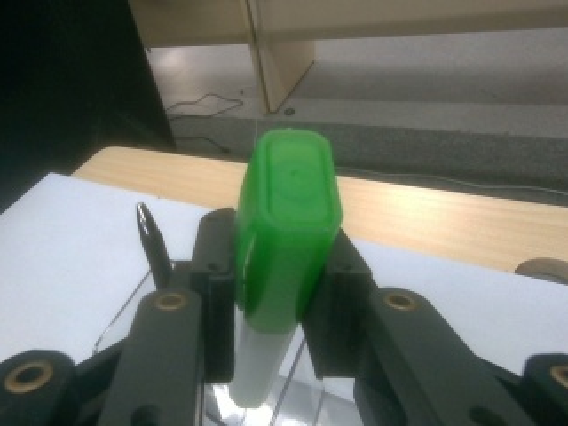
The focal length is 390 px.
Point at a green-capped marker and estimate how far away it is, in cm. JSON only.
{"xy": [286, 240], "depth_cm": 7.0}
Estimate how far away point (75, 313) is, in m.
0.333
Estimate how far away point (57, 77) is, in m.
1.100
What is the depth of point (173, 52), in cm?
275.9
